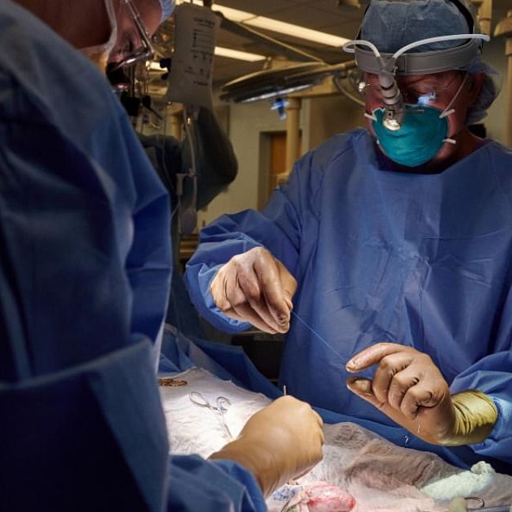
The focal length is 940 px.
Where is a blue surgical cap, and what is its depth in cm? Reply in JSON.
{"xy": [422, 24], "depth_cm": 162.4}
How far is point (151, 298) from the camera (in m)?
0.932
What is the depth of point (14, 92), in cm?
80.0
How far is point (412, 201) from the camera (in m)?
1.702
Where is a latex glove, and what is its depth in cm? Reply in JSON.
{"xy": [421, 396], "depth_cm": 130.0}
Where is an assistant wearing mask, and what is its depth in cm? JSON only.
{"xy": [417, 253], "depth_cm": 164.5}
